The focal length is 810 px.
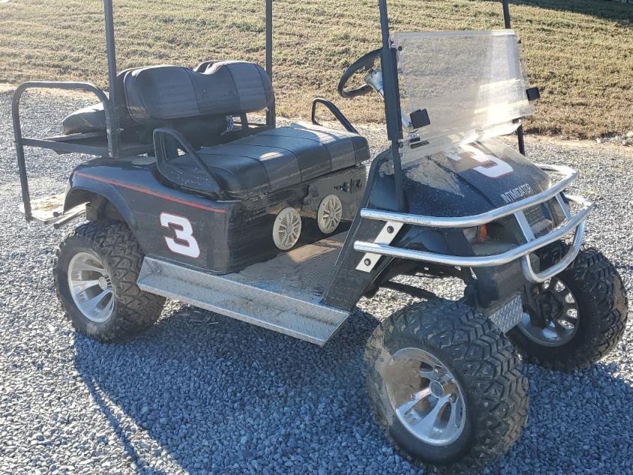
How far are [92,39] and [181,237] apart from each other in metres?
11.3

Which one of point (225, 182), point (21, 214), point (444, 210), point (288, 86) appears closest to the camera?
point (444, 210)

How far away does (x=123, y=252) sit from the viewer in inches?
163

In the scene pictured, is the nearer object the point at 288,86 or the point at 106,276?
the point at 106,276

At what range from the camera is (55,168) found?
7607mm

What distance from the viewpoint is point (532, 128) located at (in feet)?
30.3

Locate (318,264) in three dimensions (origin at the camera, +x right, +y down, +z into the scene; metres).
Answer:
(0.01, 0.13, 4.00)

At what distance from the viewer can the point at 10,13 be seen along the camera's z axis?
1650 centimetres

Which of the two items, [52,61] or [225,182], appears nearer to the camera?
[225,182]

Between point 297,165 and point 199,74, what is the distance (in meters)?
0.90

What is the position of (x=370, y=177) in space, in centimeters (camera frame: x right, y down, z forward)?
(22, -25, 333)

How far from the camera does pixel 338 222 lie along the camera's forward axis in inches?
175

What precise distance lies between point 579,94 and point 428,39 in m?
7.65

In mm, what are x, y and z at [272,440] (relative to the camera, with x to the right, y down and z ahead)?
(-183, 841, 3401)

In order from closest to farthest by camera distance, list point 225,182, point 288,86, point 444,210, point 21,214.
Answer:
1. point 444,210
2. point 225,182
3. point 21,214
4. point 288,86

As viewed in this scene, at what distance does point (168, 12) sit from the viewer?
1529 centimetres

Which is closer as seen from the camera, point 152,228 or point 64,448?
point 64,448

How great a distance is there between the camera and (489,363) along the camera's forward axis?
2.97 meters

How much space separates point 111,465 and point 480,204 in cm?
179

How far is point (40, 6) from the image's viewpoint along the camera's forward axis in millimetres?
16841

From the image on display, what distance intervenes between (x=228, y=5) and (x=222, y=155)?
12.4m

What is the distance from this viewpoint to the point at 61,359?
413cm

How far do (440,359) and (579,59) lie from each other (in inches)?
379
